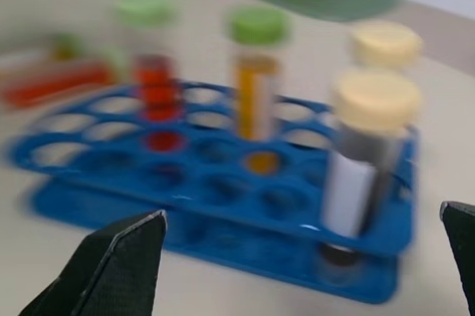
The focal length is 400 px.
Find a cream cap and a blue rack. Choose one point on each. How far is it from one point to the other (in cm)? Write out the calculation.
Cream cap: at (376, 101), depth ≈ 16.1 cm
Blue rack: at (239, 204), depth ≈ 21.5 cm
Gap across the image ≈ 7.3 cm
Depth gap = 21.5 − 16.1 = 5.4 cm
Straight-line distance = √(gap across the image² + depth gap²) = √(7.3² + 5.4²) = 9.1 cm
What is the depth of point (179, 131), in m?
0.27
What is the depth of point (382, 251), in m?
0.20
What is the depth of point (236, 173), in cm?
23.5
